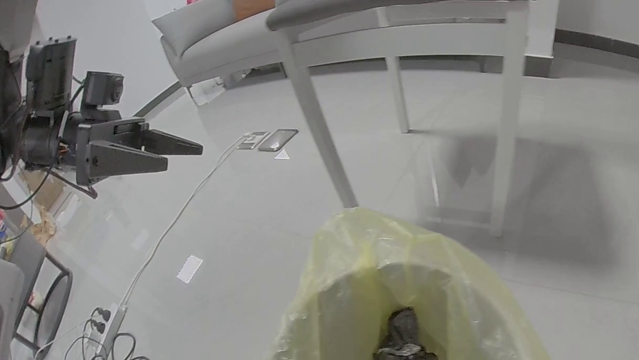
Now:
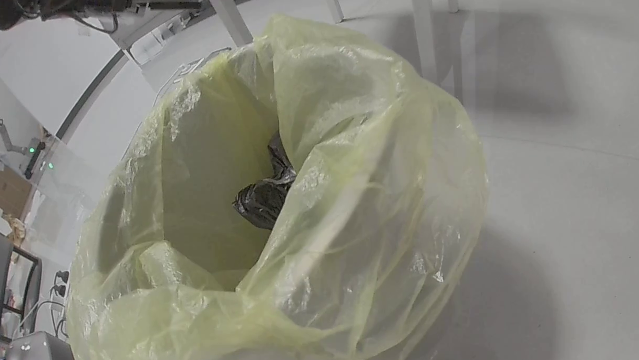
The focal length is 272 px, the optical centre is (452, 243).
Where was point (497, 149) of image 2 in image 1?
[550, 300]
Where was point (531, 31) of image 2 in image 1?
[577, 168]
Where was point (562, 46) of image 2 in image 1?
[604, 185]
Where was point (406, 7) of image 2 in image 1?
[465, 127]
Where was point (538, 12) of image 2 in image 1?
[582, 143]
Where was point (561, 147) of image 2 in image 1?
[601, 298]
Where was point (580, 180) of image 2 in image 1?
[615, 330]
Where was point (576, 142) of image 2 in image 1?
[613, 293]
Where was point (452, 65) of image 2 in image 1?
[511, 205]
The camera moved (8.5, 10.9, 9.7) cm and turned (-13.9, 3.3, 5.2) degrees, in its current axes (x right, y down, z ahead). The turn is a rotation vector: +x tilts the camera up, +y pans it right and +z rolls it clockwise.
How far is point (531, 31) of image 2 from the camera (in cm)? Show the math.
In image 1: (577, 168)
Lens distortion: too large to triangulate
Depth by eye ≈ 53.1 cm
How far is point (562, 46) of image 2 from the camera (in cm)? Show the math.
In image 1: (604, 185)
Lens distortion: too large to triangulate
Depth by eye ≈ 50.4 cm
